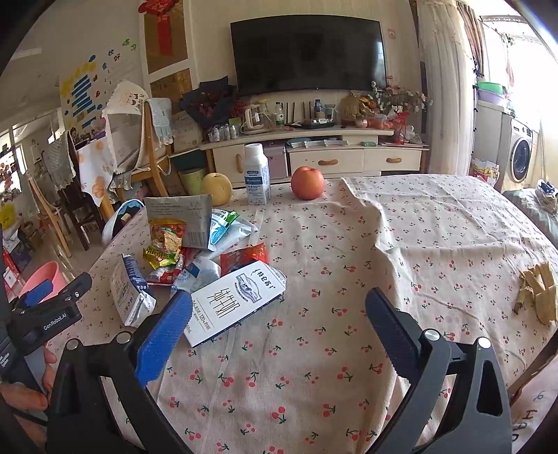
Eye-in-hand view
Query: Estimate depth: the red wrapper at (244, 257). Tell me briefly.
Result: Close to 30.3 cm.
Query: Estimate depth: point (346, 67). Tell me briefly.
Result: Close to 127.5 cm.
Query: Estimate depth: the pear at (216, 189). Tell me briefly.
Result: Close to 47.7 cm.
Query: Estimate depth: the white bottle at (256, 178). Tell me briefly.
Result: Close to 45.2 cm.
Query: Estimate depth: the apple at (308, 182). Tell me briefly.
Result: Close to 45.6 cm.
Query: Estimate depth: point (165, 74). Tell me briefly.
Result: Close to 128.0 cm.
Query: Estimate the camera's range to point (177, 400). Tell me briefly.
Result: 15.1 cm.
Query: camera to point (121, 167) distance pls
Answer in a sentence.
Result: It's about 115.0 cm away.
